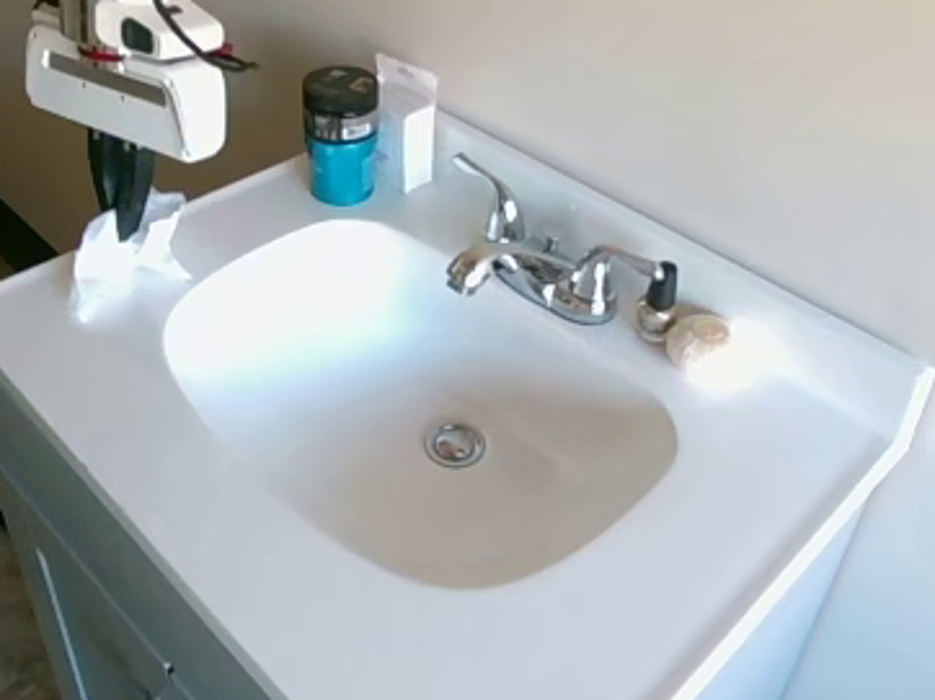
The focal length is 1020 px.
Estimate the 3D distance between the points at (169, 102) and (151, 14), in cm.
6.5
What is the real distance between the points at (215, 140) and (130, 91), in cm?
7.7
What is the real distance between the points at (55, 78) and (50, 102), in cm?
2.3
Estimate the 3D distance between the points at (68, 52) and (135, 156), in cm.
10.0
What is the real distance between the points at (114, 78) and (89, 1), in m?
0.069
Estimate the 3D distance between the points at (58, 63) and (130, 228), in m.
0.147
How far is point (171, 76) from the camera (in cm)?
74.9
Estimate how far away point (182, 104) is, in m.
0.755
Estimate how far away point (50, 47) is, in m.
0.836
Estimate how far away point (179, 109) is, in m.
0.758
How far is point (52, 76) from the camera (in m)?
0.841
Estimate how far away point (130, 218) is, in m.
0.851
